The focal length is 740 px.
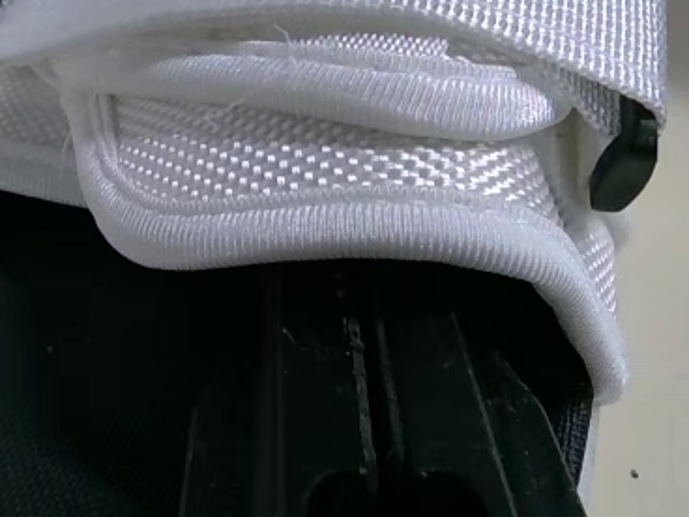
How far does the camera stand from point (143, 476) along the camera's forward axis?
8.3cm

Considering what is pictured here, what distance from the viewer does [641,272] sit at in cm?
12.1

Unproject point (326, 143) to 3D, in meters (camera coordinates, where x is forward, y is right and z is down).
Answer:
(0.070, -0.002, -0.011)

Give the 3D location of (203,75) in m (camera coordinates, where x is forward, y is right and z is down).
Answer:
(0.072, -0.014, -0.018)

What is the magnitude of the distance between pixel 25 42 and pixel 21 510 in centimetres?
5.3

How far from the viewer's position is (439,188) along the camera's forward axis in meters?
0.069

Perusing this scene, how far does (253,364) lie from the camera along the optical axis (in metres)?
0.066

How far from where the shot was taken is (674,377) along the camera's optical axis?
0.110 meters

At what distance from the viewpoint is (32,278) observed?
0.093 metres

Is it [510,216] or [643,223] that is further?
[643,223]

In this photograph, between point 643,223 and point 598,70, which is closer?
point 598,70

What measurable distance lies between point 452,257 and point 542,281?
0.036ft

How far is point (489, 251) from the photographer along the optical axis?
6.9 cm

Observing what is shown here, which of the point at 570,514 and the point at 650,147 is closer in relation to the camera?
the point at 570,514

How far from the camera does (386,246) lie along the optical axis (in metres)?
0.066

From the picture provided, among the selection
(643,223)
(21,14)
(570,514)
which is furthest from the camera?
(643,223)

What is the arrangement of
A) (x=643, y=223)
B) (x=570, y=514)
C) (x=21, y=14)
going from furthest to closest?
(x=643, y=223), (x=21, y=14), (x=570, y=514)

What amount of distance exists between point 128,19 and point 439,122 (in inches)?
1.30

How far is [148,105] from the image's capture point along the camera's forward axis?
76 millimetres

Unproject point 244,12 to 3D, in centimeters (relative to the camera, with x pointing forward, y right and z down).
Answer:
(6.9, -1.0, -2.4)

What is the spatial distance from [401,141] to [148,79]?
27mm

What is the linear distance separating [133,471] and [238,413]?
0.028 meters
